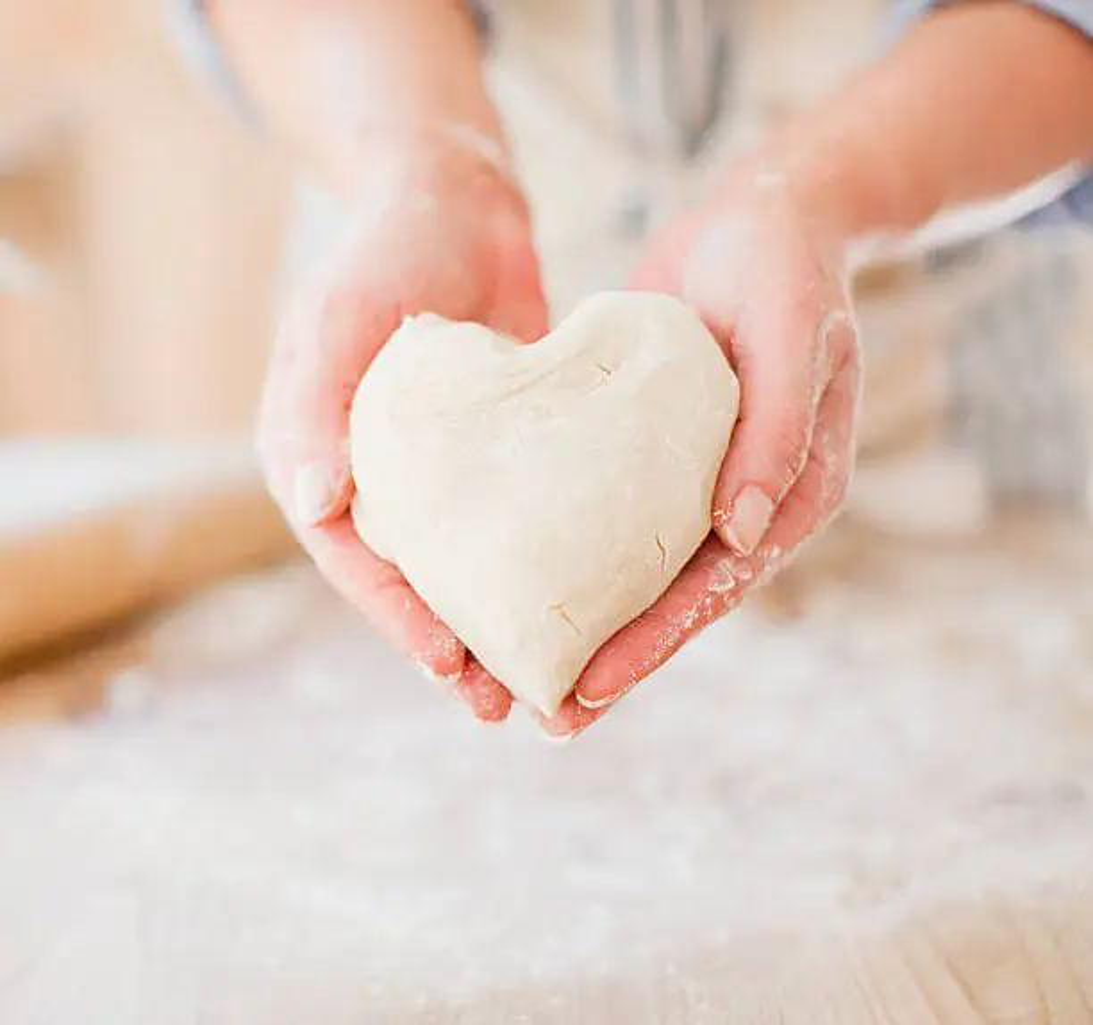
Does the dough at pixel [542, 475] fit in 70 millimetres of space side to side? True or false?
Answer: false
